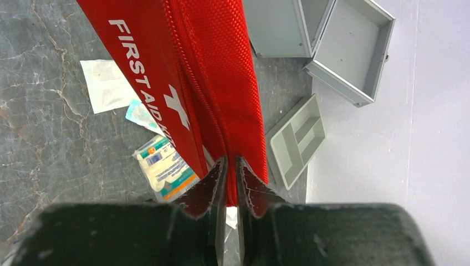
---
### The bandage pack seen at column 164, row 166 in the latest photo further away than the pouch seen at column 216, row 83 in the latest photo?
yes

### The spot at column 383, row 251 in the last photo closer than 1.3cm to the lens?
no

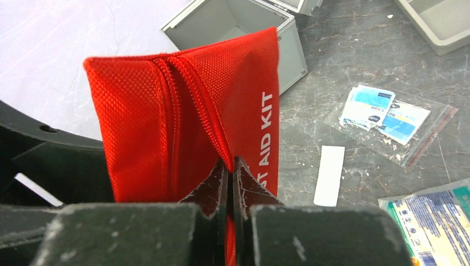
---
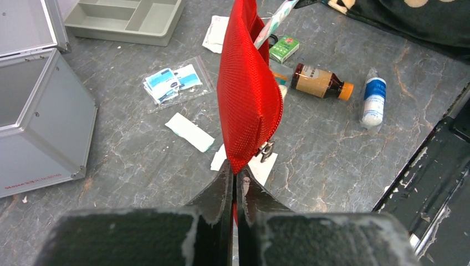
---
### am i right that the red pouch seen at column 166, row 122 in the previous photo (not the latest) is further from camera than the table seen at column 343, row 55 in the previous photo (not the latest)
no

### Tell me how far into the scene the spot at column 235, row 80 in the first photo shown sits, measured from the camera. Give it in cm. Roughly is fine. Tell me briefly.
Looks like 11cm.

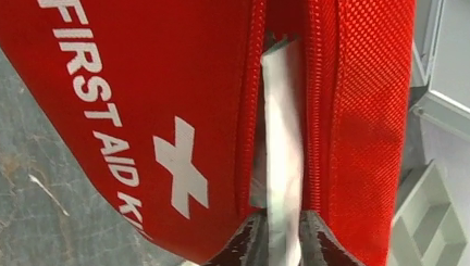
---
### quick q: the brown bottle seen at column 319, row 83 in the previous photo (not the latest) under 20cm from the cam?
no

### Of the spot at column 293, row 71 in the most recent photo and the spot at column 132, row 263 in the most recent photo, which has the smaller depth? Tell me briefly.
The closer one is the spot at column 293, row 71 in the most recent photo.

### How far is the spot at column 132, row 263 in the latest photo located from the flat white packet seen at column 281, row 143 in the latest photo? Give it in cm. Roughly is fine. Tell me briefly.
I'd say 23cm.

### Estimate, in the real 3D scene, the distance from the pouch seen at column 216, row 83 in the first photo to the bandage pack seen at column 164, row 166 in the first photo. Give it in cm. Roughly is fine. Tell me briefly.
Straight line: 27cm.

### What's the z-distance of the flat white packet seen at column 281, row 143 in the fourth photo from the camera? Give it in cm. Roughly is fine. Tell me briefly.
13cm.

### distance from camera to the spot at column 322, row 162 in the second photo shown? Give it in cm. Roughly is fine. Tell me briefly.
The depth is 35cm.

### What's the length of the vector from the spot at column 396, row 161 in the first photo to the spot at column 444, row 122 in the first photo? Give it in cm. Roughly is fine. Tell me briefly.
About 12cm apart.

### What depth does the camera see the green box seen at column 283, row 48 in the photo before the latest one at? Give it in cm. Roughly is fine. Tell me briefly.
45cm from the camera.

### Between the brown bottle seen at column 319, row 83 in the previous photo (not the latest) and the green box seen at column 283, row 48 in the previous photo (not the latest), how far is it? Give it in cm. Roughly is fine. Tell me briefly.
Close to 11cm.

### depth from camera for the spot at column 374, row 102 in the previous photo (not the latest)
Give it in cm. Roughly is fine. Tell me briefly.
Roughly 38cm from the viewpoint.

